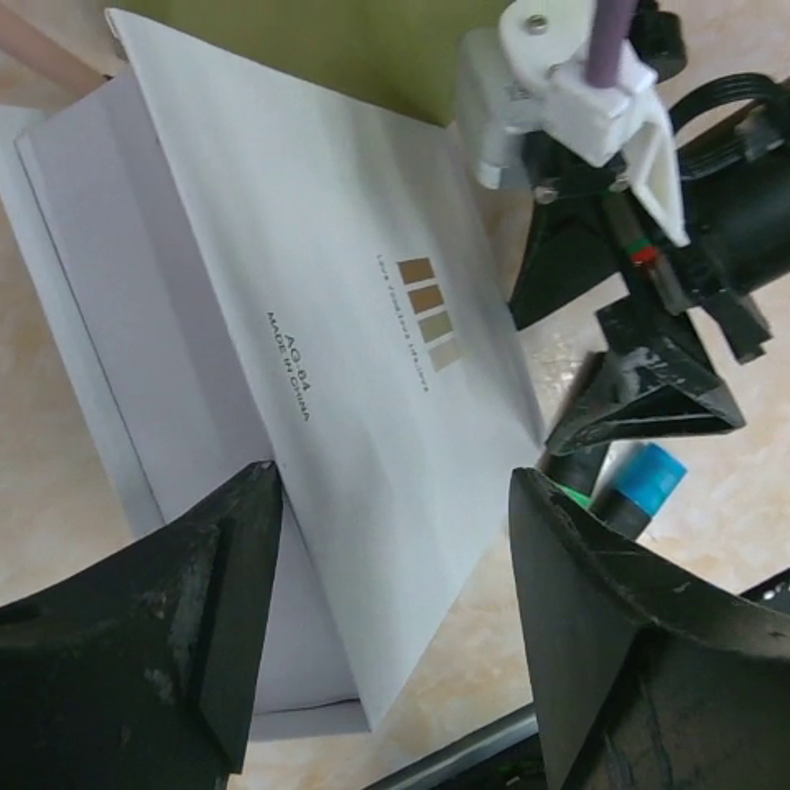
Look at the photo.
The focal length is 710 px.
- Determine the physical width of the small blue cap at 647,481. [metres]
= 0.026
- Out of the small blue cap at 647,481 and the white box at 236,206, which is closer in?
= white box
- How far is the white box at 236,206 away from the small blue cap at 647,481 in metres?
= 0.281
